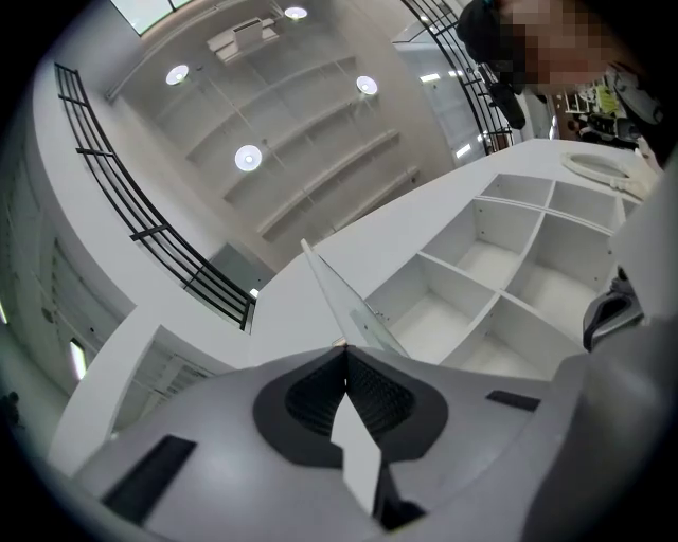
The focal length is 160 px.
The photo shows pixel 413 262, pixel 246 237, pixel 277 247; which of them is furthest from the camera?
pixel 277 247

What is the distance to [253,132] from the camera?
2.879 m

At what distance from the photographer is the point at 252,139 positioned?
9.650 feet

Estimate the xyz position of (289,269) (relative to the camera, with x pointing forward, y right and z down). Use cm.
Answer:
(200.2, -69.6, 0.2)

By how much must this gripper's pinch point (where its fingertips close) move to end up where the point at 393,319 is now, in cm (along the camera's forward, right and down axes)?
(55.0, 20.9, 16.4)

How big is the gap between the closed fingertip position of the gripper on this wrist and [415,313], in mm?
641

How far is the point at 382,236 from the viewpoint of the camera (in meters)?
1.258

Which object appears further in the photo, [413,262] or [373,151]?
[373,151]

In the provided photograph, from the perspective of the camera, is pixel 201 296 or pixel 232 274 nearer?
pixel 201 296

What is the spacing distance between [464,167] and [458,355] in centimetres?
191.7

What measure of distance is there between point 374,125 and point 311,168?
2.439m

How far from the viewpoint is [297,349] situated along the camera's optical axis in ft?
3.057

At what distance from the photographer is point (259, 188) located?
3631 millimetres

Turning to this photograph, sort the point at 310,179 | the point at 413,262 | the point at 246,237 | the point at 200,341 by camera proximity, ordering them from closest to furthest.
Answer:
1. the point at 413,262
2. the point at 200,341
3. the point at 246,237
4. the point at 310,179

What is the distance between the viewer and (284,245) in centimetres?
449.7

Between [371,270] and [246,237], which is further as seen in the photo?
[246,237]

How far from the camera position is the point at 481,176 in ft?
3.388

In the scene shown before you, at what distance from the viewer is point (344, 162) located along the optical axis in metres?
4.064

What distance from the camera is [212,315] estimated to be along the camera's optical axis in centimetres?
116.8

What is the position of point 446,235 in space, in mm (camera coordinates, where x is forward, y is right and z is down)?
(581, 420, -138)

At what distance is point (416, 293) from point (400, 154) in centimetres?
568.6

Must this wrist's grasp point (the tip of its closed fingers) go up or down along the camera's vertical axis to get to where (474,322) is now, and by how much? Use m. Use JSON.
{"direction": "down", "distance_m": 0.066}

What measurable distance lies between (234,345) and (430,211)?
1.993 m

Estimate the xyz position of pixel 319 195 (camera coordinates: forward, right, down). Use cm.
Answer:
(427.0, -68.8, -210.4)

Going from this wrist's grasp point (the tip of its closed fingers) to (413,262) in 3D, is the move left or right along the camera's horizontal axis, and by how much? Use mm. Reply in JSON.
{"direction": "right", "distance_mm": 254}

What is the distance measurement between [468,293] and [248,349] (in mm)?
1665

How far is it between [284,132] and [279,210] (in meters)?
2.035
